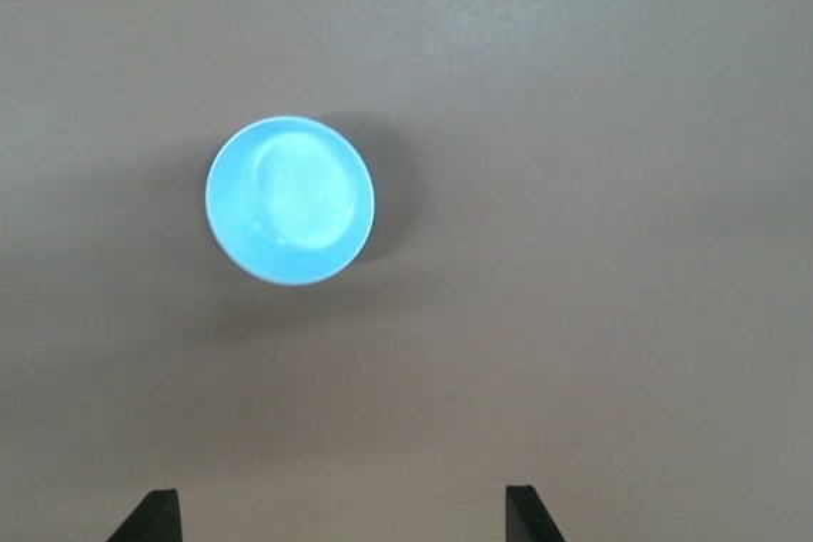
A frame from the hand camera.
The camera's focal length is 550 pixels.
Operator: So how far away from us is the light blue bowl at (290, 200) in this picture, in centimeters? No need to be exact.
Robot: roughly 43 cm
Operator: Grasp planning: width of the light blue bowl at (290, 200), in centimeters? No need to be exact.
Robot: roughly 12 cm
